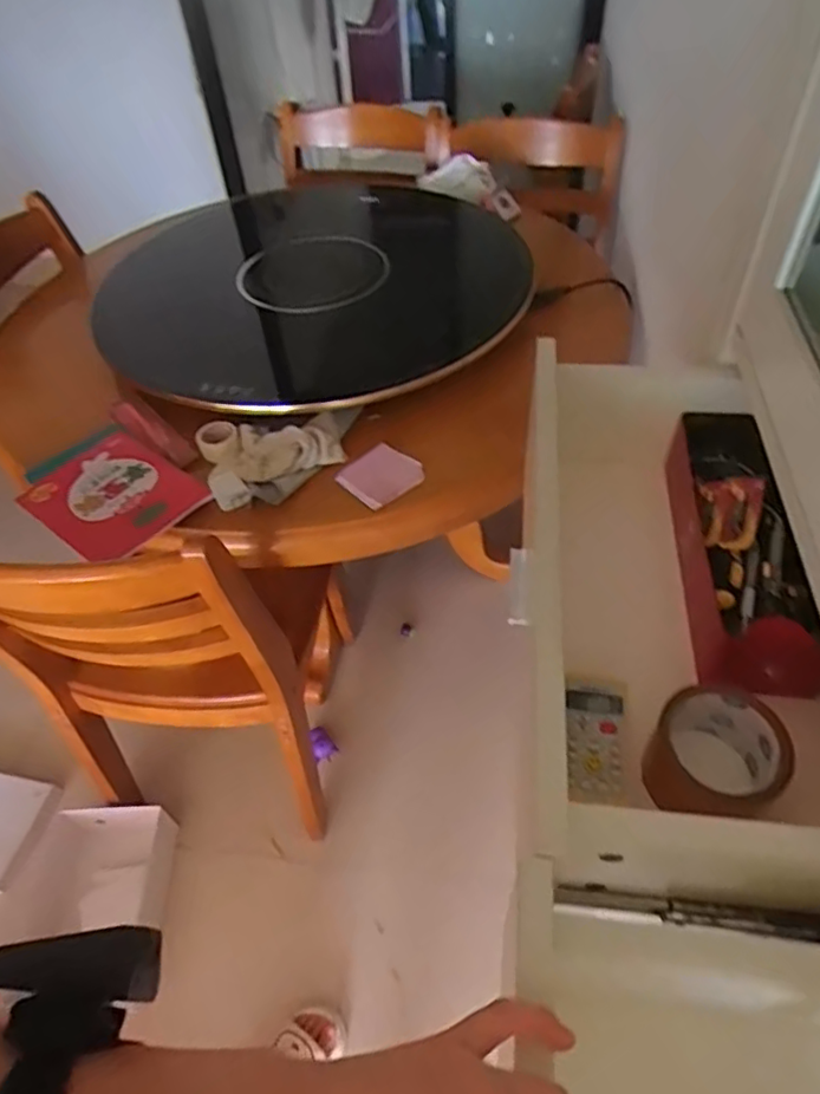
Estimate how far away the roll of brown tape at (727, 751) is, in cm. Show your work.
Edges: (642, 758), (795, 758)
Actual span parallel to the image plane ≈ 11.6 cm
Span in pixels = 795 − 642 = 153 px
Focal length ≈ 680 px
Distance = focal length × actual span ÷ span in pixels = 680 × 11.6 ÷ 153 = 51.6 cm
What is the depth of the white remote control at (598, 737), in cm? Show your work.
Edges: (594, 686), (594, 803)
Actual span parallel to the image plane ≈ 9.0 cm
Span in pixels = 803 − 686 = 117 px
Distance = focal length × actual span ÷ span in pixels = 680 × 9.0 ÷ 117 = 52.3 cm
